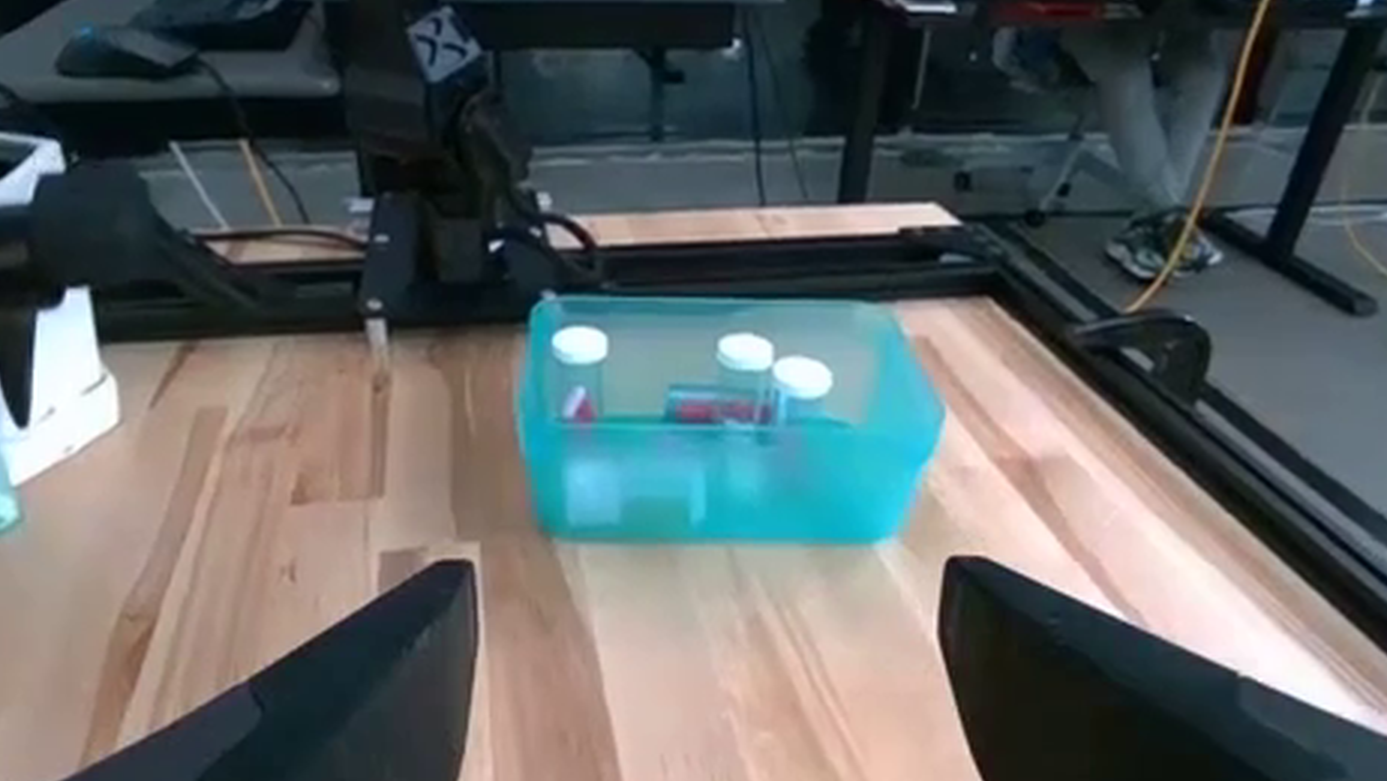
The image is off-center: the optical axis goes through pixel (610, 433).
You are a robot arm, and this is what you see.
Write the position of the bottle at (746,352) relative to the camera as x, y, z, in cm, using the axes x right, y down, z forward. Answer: (5.4, -3.6, 45.3)
